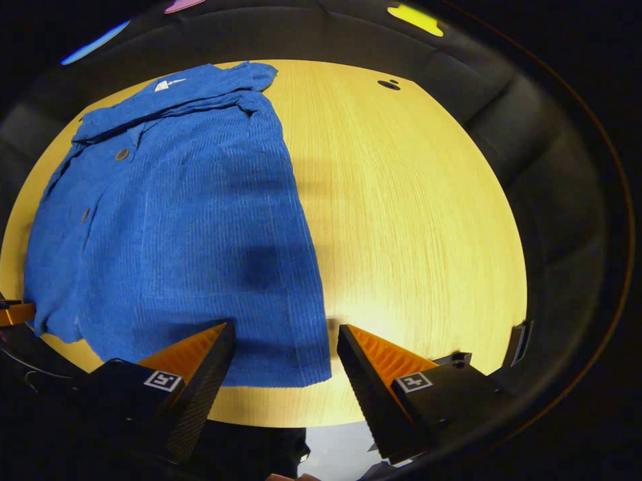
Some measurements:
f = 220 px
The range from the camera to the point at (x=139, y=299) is 114 mm.
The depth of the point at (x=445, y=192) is 217 mm.
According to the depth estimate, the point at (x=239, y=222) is 152 mm from the camera.
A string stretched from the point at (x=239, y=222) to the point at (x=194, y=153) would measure 104 mm.
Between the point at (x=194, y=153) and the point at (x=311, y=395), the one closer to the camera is the point at (x=311, y=395).
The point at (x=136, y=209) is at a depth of 135 mm.
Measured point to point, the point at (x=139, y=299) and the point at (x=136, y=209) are 92 mm apart.
